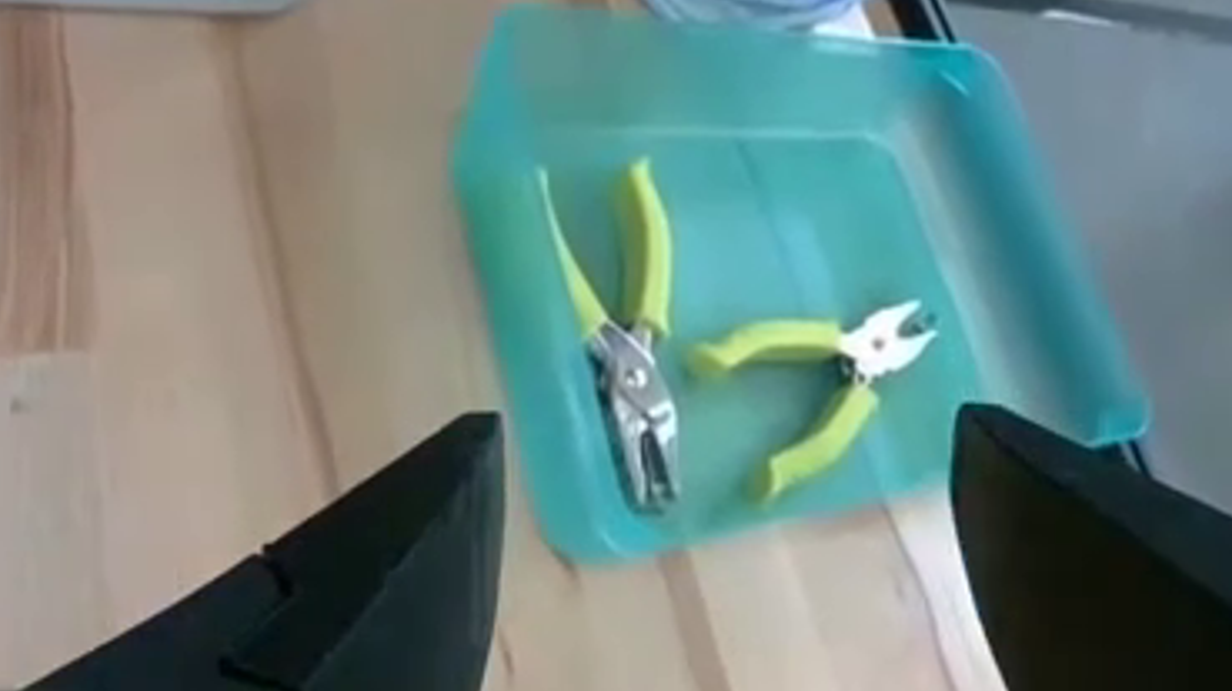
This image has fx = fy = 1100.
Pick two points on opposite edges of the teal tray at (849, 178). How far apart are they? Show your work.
Real size ≈ 19.3 cm
Edge pixels: (741, 32), (850, 510)
Size in the image = √((850 − 741)² + (510 − 32)²) = 490 px
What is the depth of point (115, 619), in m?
0.291
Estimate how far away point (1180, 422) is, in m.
1.979
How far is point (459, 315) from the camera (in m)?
0.382
